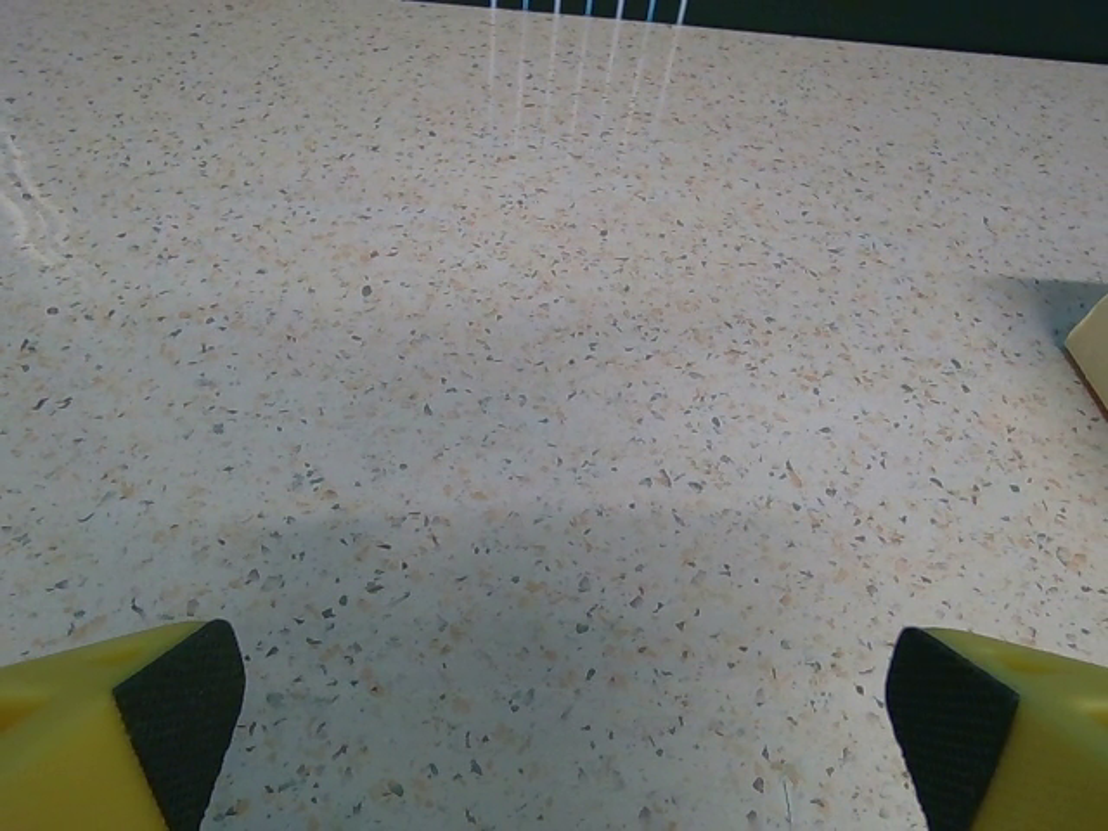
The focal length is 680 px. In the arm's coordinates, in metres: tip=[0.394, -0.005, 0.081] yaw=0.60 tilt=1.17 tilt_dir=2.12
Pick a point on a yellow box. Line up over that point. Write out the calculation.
Yellow box: at (1091, 347)
Spot straight below the gripper: (527, 776)
Offset right in the image: about 0.197 m
Offset up in the image: about 0.140 m
Image right, in the arm's axes = (cos(yaw), sin(yaw)) = (cos(0.60), sin(0.60)) = (0.825, 0.565)
Image up, in the arm's axes = (-sin(yaw), cos(yaw)) = (-0.565, 0.825)
Move = offset right * image right + offset up * image up = 0.197 * (0.825, 0.565) + 0.140 * (-0.565, 0.825) = (0.083, 0.227) m
Target = tip + move = (0.394, -0.005) + (0.083, 0.227) = (0.477, 0.222) m
Length of the move = sqrt(0.083^2 + 0.227^2) = 0.242 m
Lined up before the move (within 0.02 m)? 0.242 >= 0.02, so no
